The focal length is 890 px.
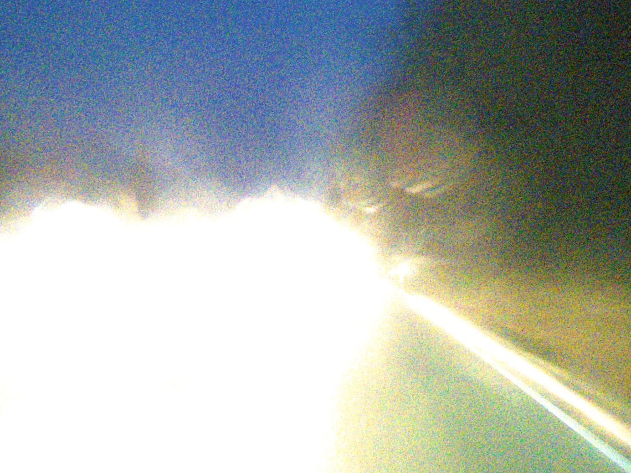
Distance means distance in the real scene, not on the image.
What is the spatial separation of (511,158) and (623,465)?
31.5 metres

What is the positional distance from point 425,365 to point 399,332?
17.1 feet

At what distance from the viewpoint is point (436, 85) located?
3712 centimetres

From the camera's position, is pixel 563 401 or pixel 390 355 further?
pixel 390 355

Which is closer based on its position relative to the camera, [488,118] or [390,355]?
[390,355]

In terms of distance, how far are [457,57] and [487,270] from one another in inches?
305

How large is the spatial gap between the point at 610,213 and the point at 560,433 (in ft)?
67.4

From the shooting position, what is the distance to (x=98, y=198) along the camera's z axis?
38.5ft

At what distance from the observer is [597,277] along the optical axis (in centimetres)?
2015

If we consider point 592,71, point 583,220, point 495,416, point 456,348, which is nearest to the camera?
point 495,416

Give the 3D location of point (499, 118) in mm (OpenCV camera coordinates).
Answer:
(7655, -4669, 36759)

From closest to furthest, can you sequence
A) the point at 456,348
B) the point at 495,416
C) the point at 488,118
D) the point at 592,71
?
the point at 495,416
the point at 456,348
the point at 592,71
the point at 488,118

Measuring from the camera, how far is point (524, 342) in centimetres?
1522

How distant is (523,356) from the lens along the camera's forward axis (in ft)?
42.2

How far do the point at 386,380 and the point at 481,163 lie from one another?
3561cm

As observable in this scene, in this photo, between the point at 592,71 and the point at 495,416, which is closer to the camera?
the point at 495,416

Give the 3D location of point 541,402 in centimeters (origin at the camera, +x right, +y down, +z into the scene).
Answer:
(247, 173, 962)

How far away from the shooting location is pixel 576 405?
30.4 ft

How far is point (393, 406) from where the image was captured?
9.02 metres

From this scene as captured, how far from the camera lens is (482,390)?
10217mm

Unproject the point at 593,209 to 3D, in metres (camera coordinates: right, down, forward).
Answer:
(8.28, -0.76, 26.15)

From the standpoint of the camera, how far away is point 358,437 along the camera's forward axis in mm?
7433

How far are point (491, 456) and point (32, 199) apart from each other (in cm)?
5322
